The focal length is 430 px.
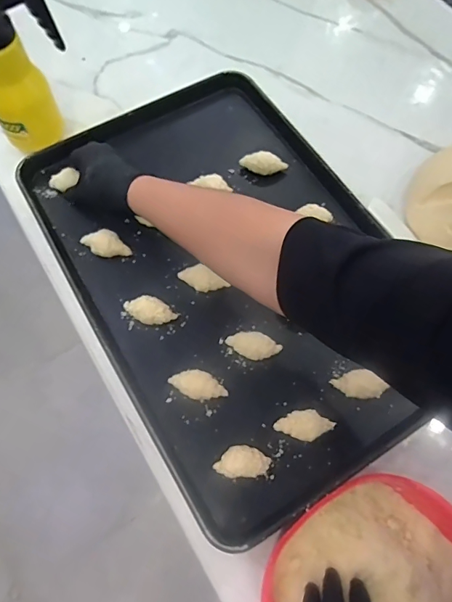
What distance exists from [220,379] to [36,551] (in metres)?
1.190

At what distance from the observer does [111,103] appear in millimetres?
804

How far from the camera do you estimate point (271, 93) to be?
0.830 meters

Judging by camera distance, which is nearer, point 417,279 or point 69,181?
point 417,279

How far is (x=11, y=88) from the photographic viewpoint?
639mm

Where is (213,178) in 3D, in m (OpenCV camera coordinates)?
(-0.019, -0.181, 0.629)

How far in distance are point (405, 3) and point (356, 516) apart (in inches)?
40.12

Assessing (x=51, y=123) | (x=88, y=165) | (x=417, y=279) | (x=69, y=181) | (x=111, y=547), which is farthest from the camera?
(x=111, y=547)

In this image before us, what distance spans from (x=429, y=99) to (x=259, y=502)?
0.810 meters

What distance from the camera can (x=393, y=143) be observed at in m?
0.782

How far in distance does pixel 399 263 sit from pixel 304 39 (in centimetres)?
82.3

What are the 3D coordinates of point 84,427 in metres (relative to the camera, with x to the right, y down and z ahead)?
(-0.468, 0.420, 1.418)

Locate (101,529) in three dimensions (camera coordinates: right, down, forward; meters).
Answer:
(-0.393, 0.721, 1.352)

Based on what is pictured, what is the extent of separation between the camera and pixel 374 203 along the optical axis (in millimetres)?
710

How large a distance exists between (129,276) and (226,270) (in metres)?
0.186

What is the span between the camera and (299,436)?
0.499m

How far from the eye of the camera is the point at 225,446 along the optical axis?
0.508 metres

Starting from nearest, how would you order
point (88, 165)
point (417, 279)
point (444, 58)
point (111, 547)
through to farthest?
point (417, 279) → point (88, 165) → point (444, 58) → point (111, 547)

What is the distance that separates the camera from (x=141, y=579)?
4.334 feet

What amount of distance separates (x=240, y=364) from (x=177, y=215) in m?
0.203

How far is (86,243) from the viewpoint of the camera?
598 millimetres

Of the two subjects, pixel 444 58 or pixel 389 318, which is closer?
pixel 389 318

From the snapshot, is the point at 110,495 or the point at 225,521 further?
the point at 110,495
